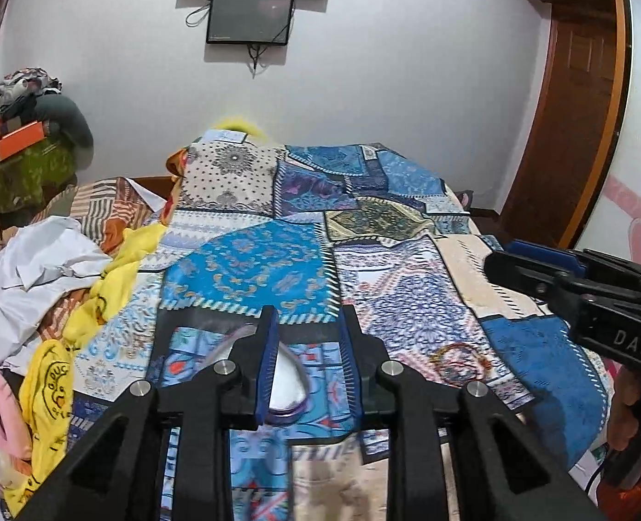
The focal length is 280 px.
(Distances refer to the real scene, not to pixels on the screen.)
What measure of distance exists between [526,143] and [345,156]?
71.93 inches

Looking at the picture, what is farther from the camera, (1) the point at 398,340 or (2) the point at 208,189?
(2) the point at 208,189

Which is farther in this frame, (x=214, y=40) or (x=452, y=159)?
(x=452, y=159)

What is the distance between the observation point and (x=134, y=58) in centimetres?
92.7

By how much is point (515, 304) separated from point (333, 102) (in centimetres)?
138.4

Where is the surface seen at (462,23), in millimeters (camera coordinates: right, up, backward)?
(902, 1429, -1106)

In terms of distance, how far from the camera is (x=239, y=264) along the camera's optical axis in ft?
1.208

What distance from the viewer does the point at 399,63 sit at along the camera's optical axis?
4.143 feet

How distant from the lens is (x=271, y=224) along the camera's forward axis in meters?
0.496

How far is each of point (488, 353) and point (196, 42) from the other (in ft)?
5.214

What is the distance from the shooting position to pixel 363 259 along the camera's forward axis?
16.64 inches

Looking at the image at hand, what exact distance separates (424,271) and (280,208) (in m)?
0.388

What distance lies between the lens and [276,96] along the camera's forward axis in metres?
1.279

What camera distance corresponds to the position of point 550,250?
133 mm

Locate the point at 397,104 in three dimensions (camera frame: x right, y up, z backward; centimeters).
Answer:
(45.9, 89.9, -142.5)

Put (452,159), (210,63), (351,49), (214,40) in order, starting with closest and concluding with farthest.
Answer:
(214,40)
(210,63)
(351,49)
(452,159)

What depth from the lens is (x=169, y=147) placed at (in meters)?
1.304

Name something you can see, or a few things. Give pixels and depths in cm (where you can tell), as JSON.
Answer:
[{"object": "orange box", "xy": [19, 139]}, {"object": "patchwork bedspread", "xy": [263, 263], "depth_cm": 38.3}, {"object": "wooden door", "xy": [585, 107]}]
